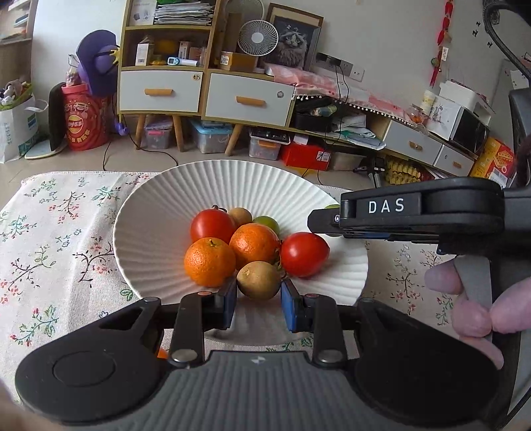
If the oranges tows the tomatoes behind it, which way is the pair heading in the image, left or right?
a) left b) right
a

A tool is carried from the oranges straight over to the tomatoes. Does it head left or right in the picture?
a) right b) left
a

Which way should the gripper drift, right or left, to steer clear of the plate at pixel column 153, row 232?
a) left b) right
b

